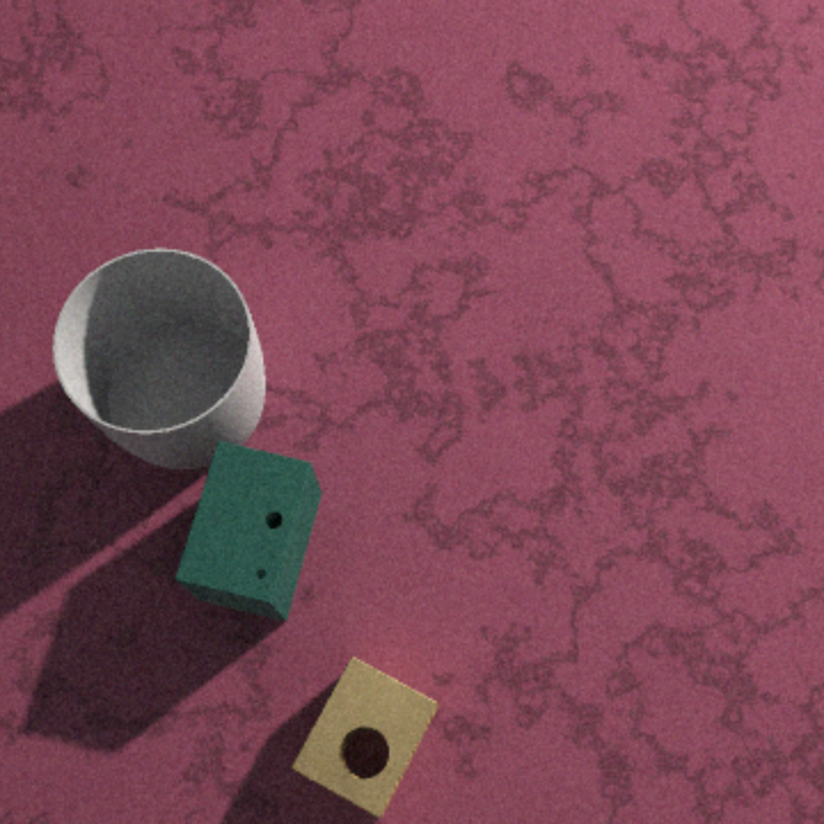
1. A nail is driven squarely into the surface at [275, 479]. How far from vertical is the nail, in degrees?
0
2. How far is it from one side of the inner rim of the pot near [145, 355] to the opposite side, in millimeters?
99
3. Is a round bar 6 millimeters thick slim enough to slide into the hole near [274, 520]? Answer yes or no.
yes
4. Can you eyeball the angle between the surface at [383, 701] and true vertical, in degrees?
90
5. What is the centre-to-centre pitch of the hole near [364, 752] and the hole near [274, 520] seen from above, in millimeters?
122
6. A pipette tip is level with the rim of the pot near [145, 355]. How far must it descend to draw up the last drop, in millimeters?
84
